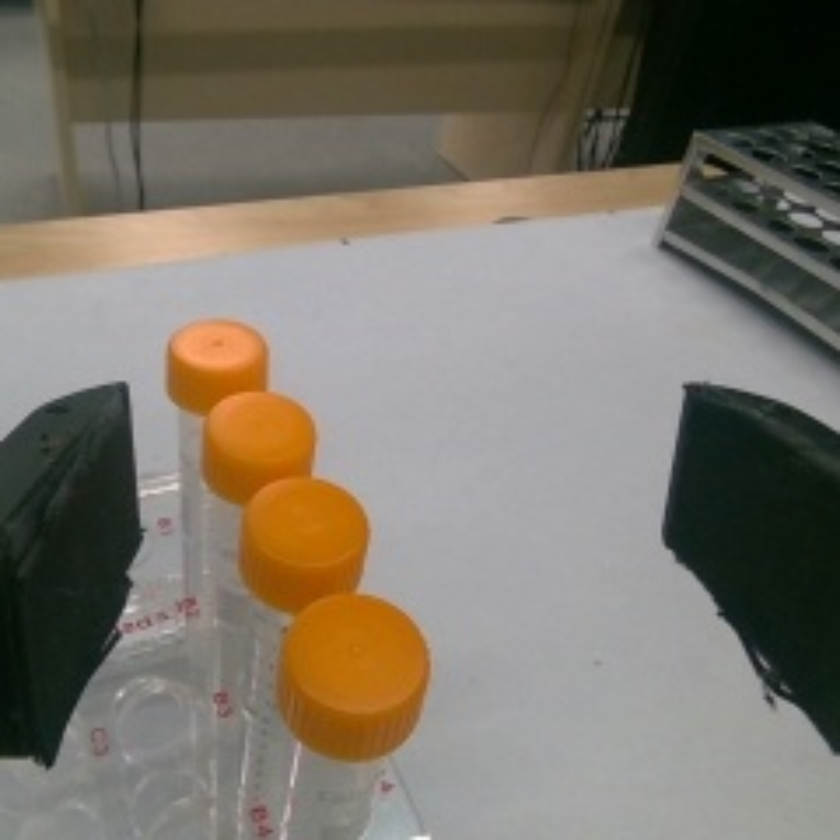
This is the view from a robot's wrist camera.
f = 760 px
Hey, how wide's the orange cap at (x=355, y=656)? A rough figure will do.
Just about 2 cm.
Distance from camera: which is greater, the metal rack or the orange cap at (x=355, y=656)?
I think the metal rack.
